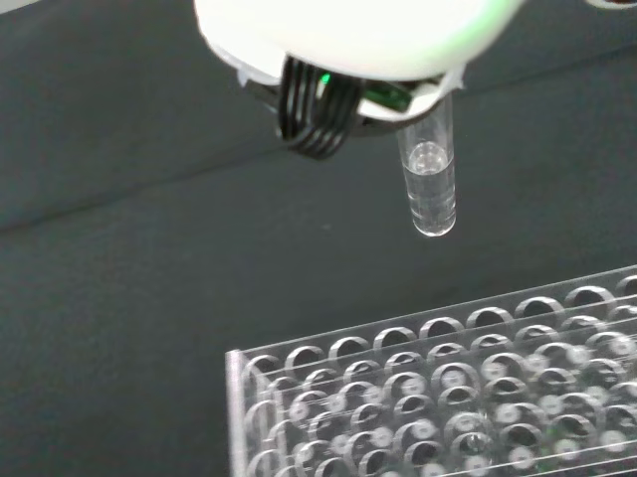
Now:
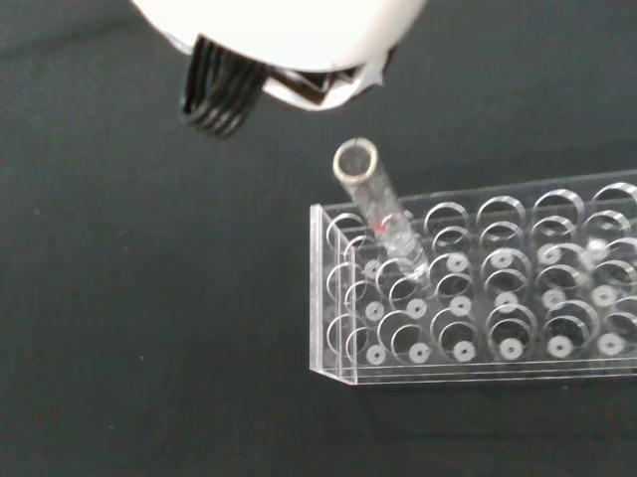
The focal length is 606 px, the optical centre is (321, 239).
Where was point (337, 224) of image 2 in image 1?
[258, 366]
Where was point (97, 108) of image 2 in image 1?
[32, 287]
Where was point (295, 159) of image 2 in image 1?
[220, 314]
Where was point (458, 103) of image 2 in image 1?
[360, 252]
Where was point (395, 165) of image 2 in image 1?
[311, 310]
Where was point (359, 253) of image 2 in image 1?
[284, 396]
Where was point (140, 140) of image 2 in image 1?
[74, 312]
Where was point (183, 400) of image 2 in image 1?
out of view
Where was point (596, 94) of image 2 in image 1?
[472, 235]
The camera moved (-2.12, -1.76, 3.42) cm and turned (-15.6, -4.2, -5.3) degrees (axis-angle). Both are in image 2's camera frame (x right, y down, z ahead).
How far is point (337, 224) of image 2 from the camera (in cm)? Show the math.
Match in image 1: (258, 366)
Lens distortion: small
With the camera's turn undone = (258, 366) rotated by (15.6, 4.2, 5.3) degrees = (300, 195)
Disparity in x = 300 - 337 = -37 px
Pixels from centre = 300 - 321 = -21 px
Depth = (focal length * move right - pixels from centre * move ahead) / disparity = (606 * (-2.12) - (-21) * 3.42) / (-37) = (-1284.72 - (-71.82)) / (-37) = -1212.9 / (-37) = 32.8 cm
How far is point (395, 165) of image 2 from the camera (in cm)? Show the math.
Match in image 1: (311, 310)
Lens distortion: small
With the camera's turn undone = (311, 310) rotated by (15.6, 4.2, 5.3) degrees = (357, 145)
Disparity in x = 357 - 395 = -38 px
Pixels from centre = 357 - 321 = 36 px
Depth = (focal length * move right - pixels from centre * move ahead) / disparity = (606 * (-2.12) - 36 * 3.42) / (-38) = (-1284.72 - 123.12) / (-38) = -1407.84 / (-38) = 37.0 cm
